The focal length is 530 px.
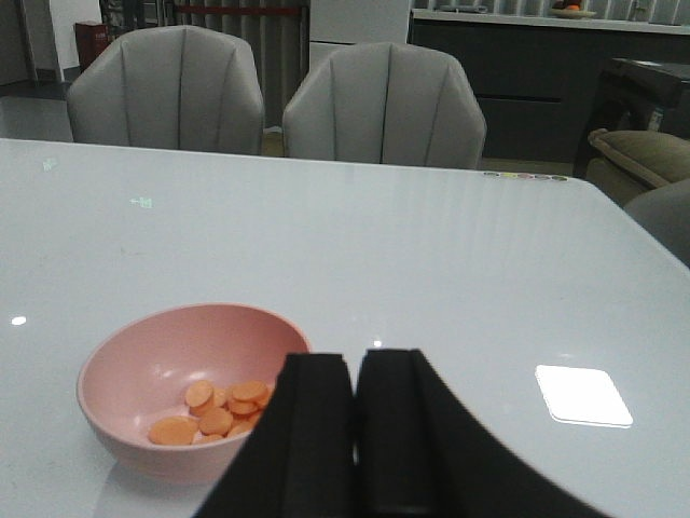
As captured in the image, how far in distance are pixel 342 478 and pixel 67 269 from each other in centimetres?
52.5

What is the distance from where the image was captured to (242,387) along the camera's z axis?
1.155ft

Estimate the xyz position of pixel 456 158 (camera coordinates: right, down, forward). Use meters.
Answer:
(0.267, -0.205, 1.235)

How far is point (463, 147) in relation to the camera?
3.999ft

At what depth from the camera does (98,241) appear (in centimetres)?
59.0

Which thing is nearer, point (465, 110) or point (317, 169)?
point (317, 169)

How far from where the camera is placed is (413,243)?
24.62 inches

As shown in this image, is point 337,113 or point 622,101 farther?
point 622,101

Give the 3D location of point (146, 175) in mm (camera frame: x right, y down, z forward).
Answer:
(-293, -107, 799)

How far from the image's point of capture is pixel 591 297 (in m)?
0.536

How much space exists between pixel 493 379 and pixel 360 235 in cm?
27.1

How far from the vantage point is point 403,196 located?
2.527 feet

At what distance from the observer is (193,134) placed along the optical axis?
4.551ft

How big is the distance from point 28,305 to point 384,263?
13.30 inches

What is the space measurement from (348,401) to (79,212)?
65.4 cm

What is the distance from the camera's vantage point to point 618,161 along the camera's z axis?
1478 mm

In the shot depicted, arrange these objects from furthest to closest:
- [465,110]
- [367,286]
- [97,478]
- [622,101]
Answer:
1. [622,101]
2. [465,110]
3. [367,286]
4. [97,478]

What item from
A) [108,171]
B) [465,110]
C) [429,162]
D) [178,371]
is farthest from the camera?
[429,162]

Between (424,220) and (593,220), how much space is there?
0.233 m

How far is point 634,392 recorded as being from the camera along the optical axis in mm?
406

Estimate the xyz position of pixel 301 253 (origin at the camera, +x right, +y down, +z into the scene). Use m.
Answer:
(-0.045, 0.007, 0.587)

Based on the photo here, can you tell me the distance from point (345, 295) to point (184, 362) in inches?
7.14

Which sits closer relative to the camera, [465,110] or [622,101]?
[465,110]
